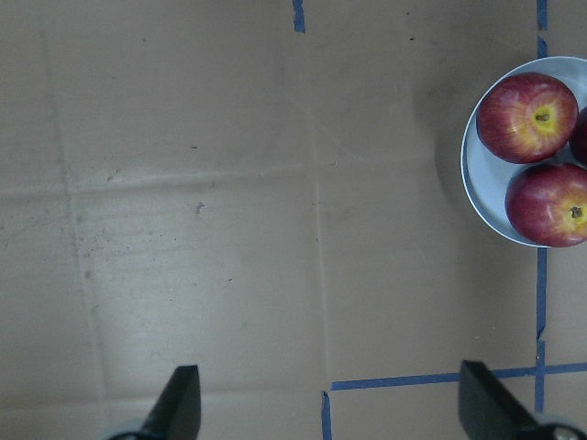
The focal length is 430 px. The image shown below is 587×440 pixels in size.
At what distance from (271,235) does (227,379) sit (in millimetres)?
167

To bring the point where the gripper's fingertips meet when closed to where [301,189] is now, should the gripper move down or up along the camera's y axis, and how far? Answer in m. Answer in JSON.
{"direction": "up", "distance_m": 0.089}

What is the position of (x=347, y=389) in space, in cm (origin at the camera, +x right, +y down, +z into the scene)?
(5.6, 18.4, 46.3)

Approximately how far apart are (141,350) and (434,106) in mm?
393

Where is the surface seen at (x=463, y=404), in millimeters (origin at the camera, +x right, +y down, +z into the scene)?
(56, 61, 141)

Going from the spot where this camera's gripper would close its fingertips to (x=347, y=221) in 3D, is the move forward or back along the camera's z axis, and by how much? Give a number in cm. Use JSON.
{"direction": "forward", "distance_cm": 27.5}

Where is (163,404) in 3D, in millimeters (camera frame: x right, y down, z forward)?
(-37, 52, 119)

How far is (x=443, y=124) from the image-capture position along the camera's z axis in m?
0.421

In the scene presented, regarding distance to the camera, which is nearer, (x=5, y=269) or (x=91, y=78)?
(x=91, y=78)

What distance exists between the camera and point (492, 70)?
1.355ft

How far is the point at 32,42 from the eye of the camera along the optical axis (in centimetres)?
40.9

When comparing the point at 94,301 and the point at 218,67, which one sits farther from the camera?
the point at 94,301

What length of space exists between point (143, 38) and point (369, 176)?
25.6 cm

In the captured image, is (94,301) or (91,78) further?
(94,301)

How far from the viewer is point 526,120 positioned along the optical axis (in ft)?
1.152

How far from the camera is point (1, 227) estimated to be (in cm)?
43.5

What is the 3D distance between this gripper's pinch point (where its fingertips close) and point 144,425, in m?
0.071

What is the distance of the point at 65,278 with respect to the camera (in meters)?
0.444

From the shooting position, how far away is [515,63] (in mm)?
412

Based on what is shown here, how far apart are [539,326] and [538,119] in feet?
0.750

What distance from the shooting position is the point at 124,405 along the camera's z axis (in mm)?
465

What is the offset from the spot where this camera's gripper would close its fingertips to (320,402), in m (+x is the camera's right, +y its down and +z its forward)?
(0.016, 0.142, 0.305)

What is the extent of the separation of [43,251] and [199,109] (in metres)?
0.219

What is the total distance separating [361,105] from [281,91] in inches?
3.16

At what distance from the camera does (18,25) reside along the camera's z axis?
0.407 meters
